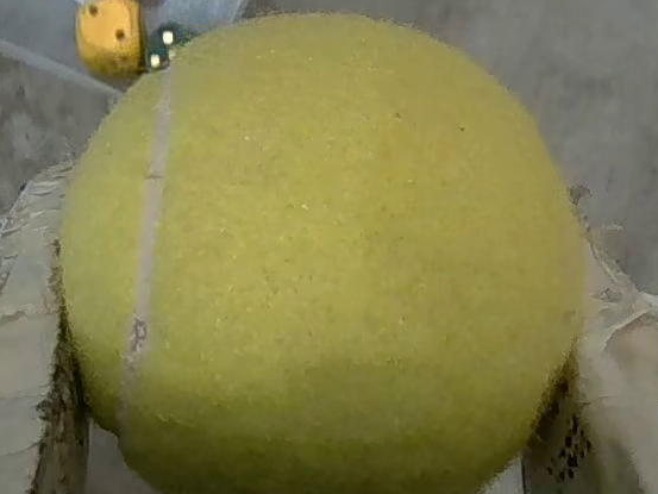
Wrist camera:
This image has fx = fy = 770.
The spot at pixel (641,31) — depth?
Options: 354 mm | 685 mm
685 mm
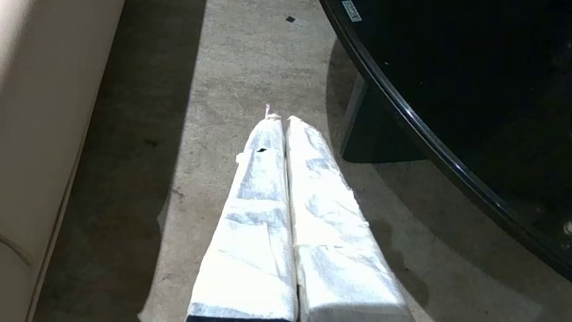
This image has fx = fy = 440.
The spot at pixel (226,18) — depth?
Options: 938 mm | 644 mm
938 mm
